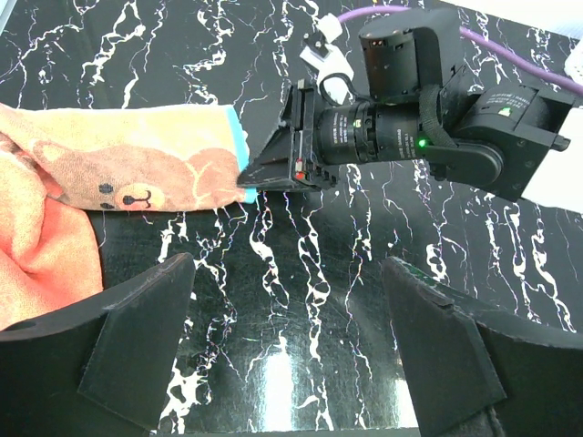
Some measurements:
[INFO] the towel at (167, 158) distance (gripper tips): 285 mm
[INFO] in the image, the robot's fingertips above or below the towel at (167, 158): below
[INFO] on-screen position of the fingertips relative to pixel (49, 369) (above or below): above
